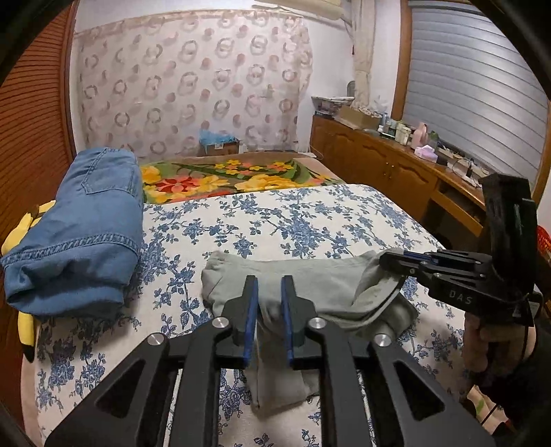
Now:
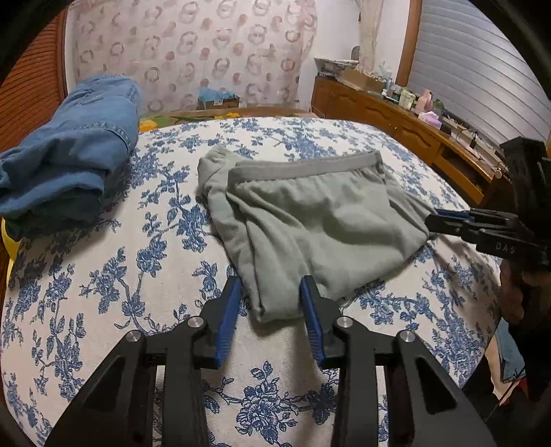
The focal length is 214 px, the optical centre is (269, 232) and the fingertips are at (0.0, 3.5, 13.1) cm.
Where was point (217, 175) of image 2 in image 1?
[219, 287]
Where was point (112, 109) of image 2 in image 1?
[117, 211]
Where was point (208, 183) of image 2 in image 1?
[212, 295]
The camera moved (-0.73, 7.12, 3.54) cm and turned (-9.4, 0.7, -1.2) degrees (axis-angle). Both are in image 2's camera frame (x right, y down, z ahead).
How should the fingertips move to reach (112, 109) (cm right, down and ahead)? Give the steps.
In image 1: (117, 211)
Lens distortion: too large to triangulate
Estimated depth: about 14.7 cm
Right of the camera: about -16.2 cm
Down from the camera: about -12.7 cm
From the fingertips = (right, down, depth) - fingertips = (-16.2, -12.7, 14.7) - (0.0, 3.5, 13.1) = (-16.2, -16.2, 1.6) cm
Between the fingers? no
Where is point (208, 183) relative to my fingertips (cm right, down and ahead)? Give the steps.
In image 1: (212, 295)
Lens distortion: too large to triangulate
Estimated depth: about 17.5 cm
Right of the camera: about -5.2 cm
Down from the camera: about -4.2 cm
From the fingertips = (right, down, depth) - fingertips = (-5.2, -4.2, 17.5) - (0.0, 3.5, 13.1) = (-5.2, -7.7, 4.4) cm
Between the fingers? no
